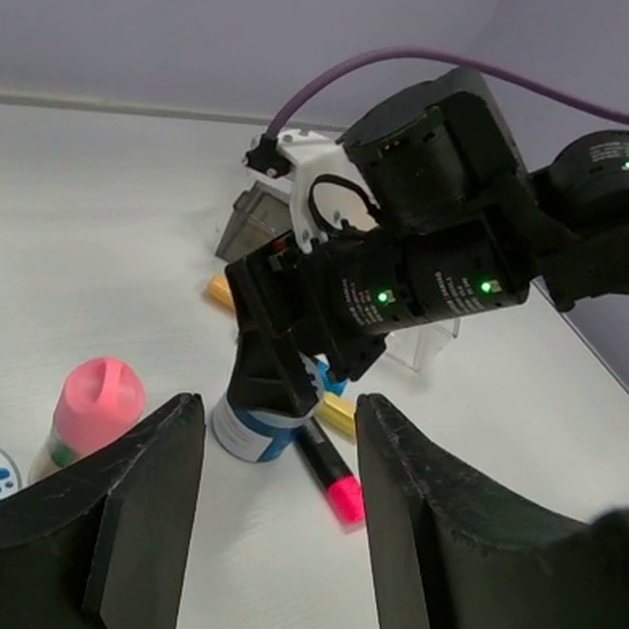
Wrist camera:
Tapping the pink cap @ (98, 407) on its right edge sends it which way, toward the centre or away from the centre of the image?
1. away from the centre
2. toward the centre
1

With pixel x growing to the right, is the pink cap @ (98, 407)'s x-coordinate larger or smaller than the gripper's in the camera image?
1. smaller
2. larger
1

